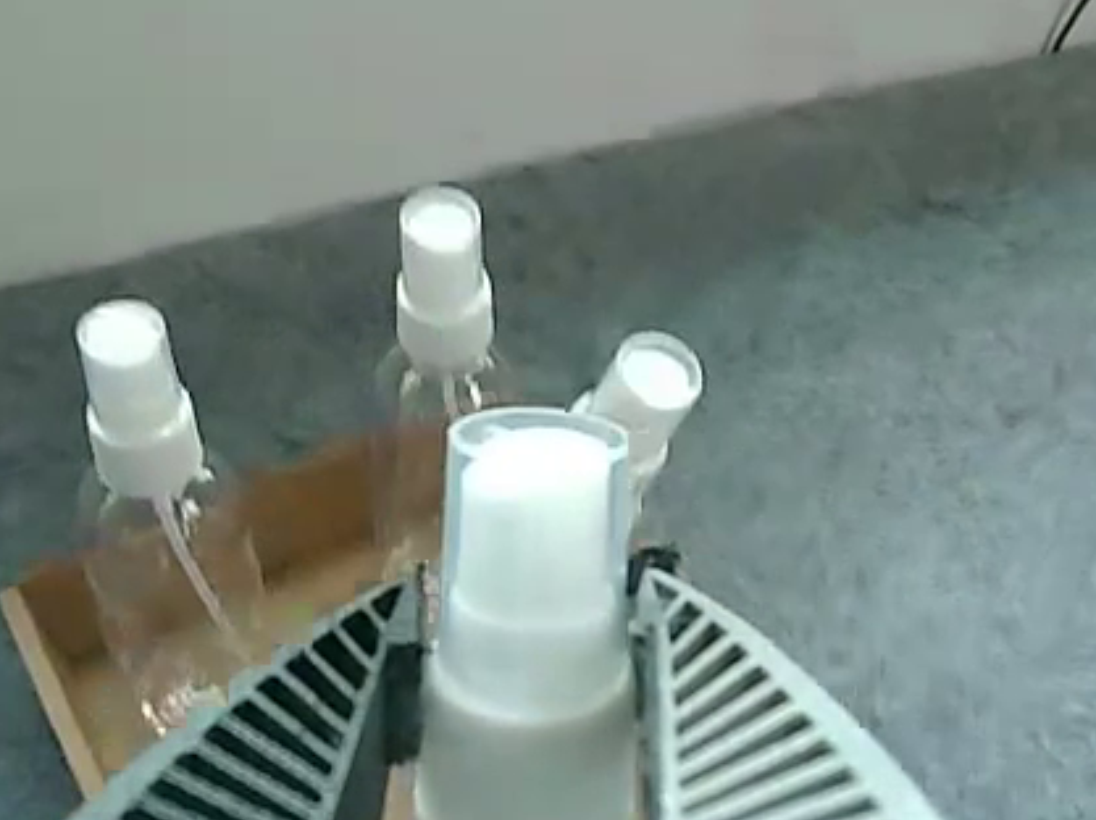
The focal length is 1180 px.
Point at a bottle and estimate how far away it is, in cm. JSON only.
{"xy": [169, 545], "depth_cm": 27.1}
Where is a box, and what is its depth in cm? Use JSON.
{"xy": [314, 498], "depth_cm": 35.7}
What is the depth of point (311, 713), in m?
0.112
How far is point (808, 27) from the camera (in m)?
0.554
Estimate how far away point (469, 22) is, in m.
0.472
